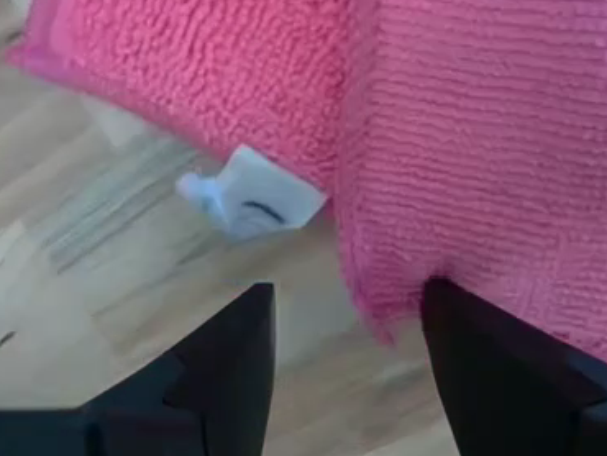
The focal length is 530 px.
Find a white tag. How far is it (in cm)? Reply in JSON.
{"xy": [255, 199], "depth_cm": 10.9}
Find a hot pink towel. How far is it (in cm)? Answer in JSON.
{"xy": [529, 76], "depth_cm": 9.3}
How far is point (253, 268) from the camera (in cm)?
11.5
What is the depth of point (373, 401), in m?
0.120
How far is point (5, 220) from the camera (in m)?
0.120
